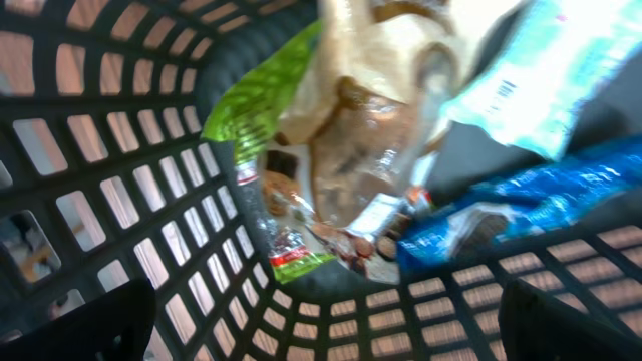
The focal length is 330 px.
The side-to-side move that centers the gripper on the basket located at <123, 207> is 0.099 m left.
The side-to-side move that centers the gripper on the packet located at <576, 36> is 0.156 m right.
To line up on the packet located at <576, 36>, the camera view shows the gripper should go up.
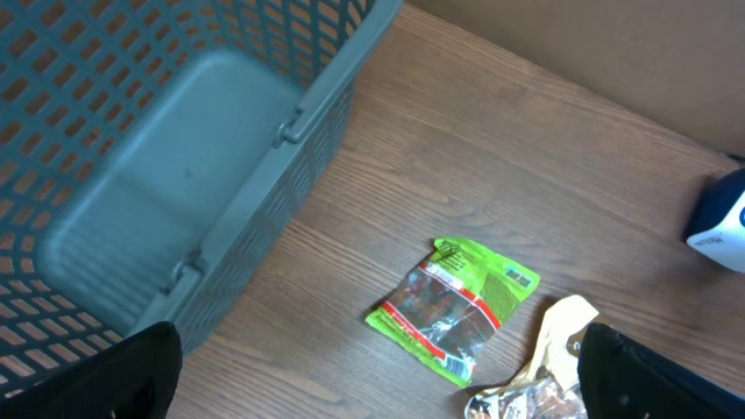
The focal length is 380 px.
The side-to-side move that centers the gripper on the packet located at <461, 292> is 0.101 m right.
